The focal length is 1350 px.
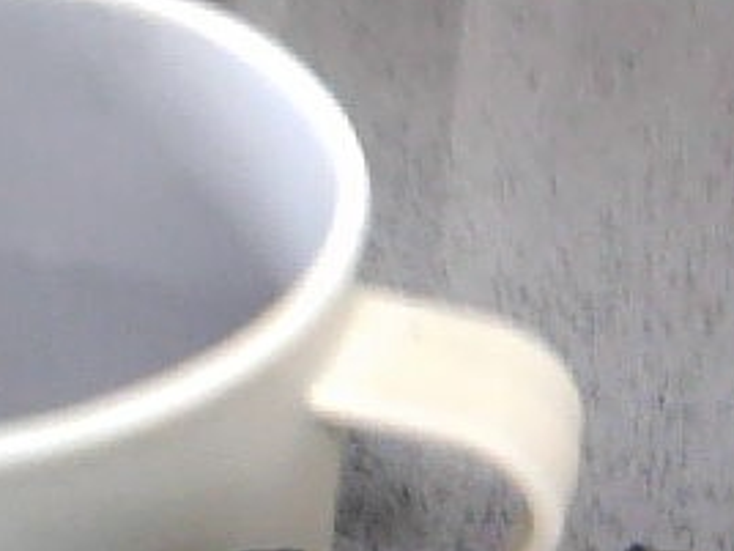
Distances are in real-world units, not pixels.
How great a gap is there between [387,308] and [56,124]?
6.0 cm

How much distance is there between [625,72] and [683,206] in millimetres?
61

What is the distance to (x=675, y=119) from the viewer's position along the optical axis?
0.341 m

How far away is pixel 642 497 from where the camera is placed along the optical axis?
23.9 centimetres

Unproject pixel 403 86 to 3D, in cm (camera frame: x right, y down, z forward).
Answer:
(1.0, -4.8, 34.6)

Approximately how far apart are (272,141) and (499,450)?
0.163 ft

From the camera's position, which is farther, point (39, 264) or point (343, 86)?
point (343, 86)

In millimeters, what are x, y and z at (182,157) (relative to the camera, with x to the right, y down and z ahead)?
(-23, -15, 174)

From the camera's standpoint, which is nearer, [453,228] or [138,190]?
[138,190]

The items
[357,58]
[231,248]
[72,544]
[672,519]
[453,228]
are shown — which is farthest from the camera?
[357,58]

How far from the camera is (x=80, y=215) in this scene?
18.6cm

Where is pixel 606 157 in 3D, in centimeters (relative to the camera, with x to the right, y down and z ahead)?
(5.8, -2.9, 32.6)

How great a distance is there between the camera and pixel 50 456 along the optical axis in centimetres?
11.1

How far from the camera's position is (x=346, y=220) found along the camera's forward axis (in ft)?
0.450

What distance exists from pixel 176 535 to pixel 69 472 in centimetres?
1.6

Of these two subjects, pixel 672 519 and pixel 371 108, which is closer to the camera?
pixel 672 519

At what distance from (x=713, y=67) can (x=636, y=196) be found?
0.229 feet

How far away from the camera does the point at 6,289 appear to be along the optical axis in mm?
193

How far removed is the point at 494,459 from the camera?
0.437ft

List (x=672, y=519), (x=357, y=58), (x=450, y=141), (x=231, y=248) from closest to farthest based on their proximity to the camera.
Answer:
1. (x=231, y=248)
2. (x=672, y=519)
3. (x=450, y=141)
4. (x=357, y=58)

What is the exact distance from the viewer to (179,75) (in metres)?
0.168

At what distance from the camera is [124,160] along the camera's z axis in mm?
179

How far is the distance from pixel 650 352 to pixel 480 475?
0.168 ft
